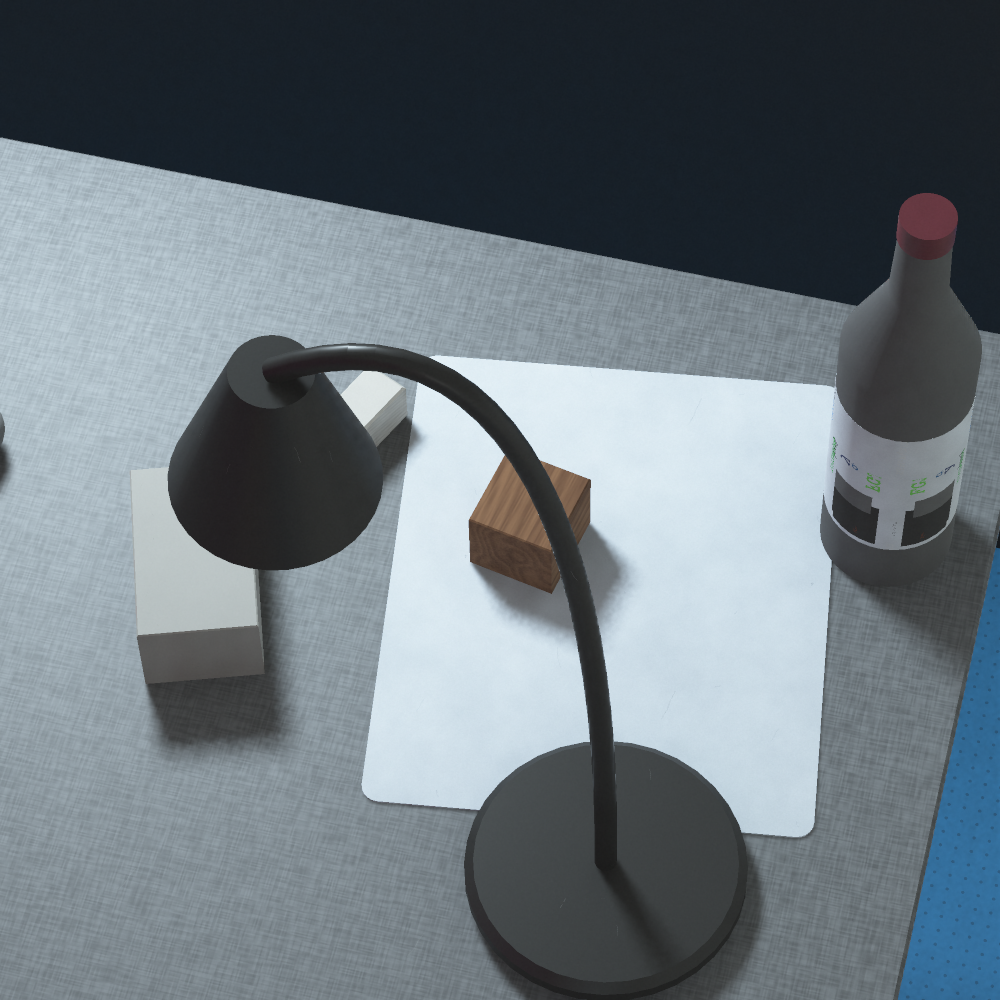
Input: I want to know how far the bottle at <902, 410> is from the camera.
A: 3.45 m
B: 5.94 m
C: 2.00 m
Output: C: 2.00 m
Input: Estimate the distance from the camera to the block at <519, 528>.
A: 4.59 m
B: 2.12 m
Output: B: 2.12 m
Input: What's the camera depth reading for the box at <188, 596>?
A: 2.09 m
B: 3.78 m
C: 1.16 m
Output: A: 2.09 m
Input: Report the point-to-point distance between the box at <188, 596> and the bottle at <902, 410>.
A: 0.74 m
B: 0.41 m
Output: B: 0.41 m
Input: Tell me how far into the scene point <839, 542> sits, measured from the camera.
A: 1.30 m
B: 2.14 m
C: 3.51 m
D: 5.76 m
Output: B: 2.14 m
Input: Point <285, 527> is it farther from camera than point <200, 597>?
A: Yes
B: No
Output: B: No
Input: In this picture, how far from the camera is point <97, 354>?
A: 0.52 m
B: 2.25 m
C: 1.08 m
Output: B: 2.25 m
